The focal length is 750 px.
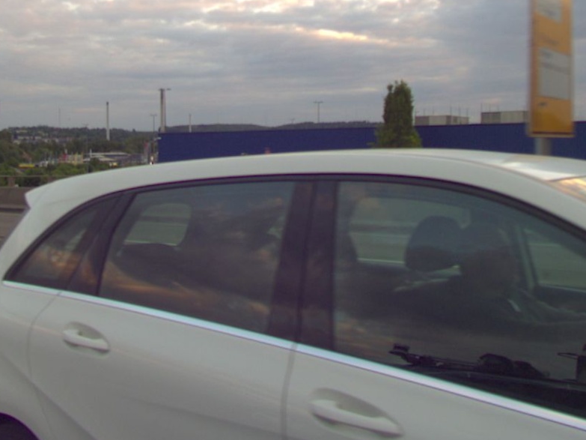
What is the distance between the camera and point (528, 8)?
1449cm

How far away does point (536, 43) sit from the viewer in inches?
586

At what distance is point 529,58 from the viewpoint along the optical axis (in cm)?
1469

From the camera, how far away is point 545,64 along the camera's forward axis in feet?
50.6

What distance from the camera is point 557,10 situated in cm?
1615

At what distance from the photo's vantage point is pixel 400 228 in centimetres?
247

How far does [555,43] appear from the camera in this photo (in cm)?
1606

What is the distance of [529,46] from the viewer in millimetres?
14643

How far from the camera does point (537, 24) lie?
16.0 meters
